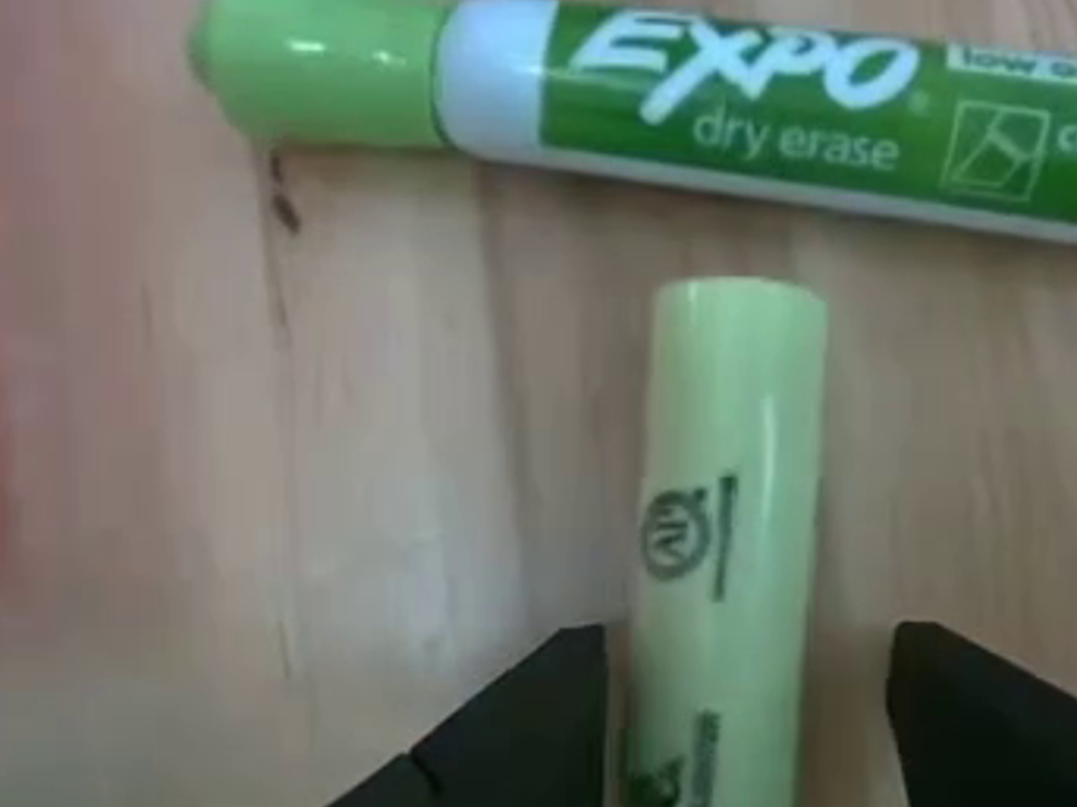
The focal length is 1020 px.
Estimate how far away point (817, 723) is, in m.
0.111
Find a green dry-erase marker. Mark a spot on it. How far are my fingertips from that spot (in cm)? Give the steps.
Where the fingertips would meet: pixel (760, 677), depth ~ 11.0 cm
Green dry-erase marker: pixel (802, 117), depth ~ 9.9 cm
Ahead = object depth - fingertip depth = 9.9 - 11.0 = -1.1 cm
Right of the fingertips ~ 0.3 cm
Down from the fingertips ~ -5.6 cm
Distance = sqrt(ahead**2 + right**2 + down**2) = sqrt((-1.1)**2 + 0.3**2 + (-5.6)**2) = 5.7 cm
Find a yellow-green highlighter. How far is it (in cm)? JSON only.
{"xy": [726, 522], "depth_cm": 9.6}
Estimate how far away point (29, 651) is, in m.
0.117
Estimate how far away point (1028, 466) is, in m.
0.111
